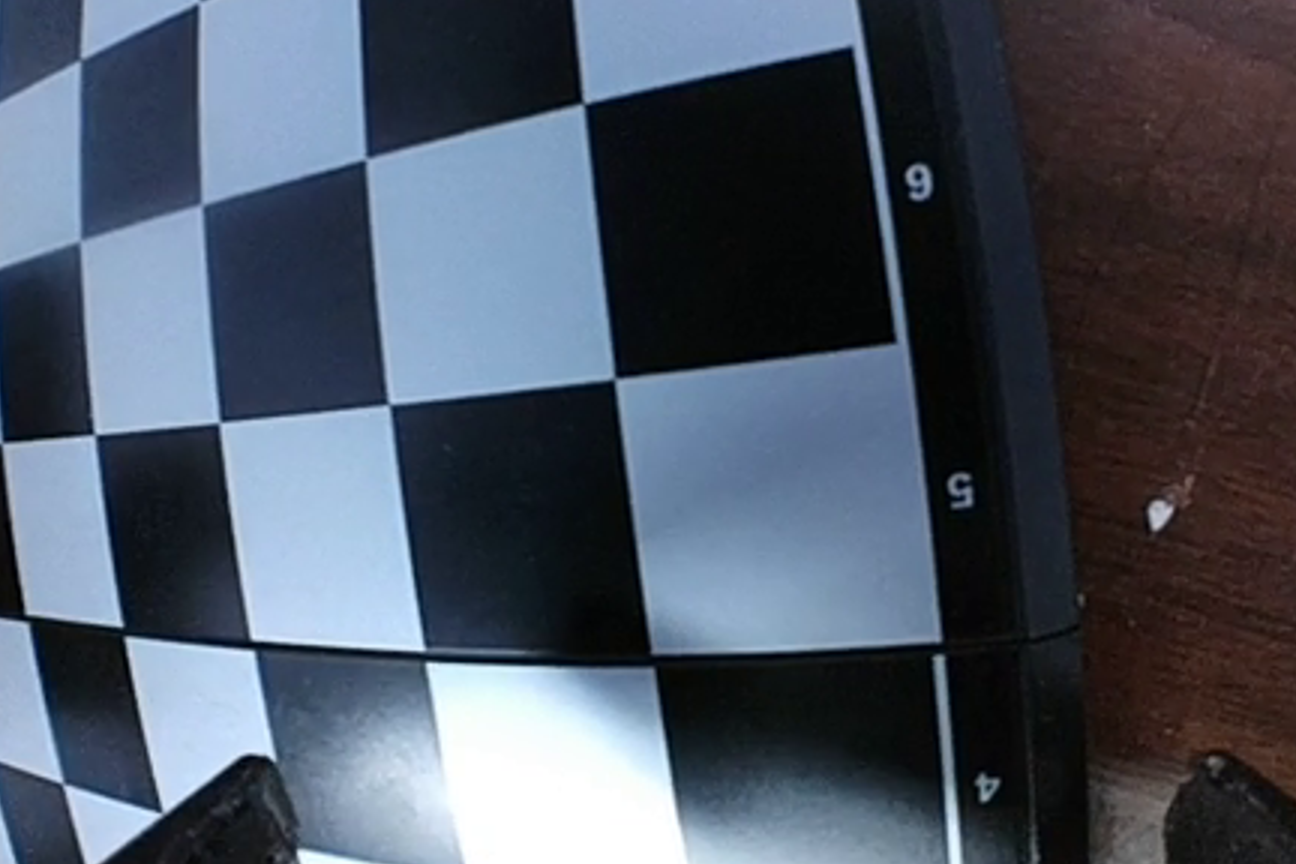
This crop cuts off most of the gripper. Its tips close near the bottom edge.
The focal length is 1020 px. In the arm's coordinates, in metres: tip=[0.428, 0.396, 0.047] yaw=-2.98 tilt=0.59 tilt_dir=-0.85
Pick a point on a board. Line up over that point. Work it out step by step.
Board: pixel (436, 268)
Going straight down, the gripper lands at: (773, 789)
Offset right in the picture ≈ -0.041 m
Offset up in the picture ≈ 0.060 m
Picture right, in the arm's axes = (cos(yaw), sin(yaw)) = (cos(-2.98), sin(-2.98)) = (-0.987, -0.161)
Picture up, in the arm's axes = (-sin(yaw), cos(yaw)) = (0.161, -0.987)
Move = offset right × picture right + offset up × picture up = -0.041 × (-0.987, -0.161) + 0.060 × (0.161, -0.987) = (0.050, -0.053) m
Goal = tip + move = (0.428, 0.396) + (0.050, -0.053) = (0.478, 0.343) m
Length of the move = √(0.050² + (-0.053)²) = 0.073 m
Lined up already (within 0.02 m)? 0.073 ≥ 0.02, so no
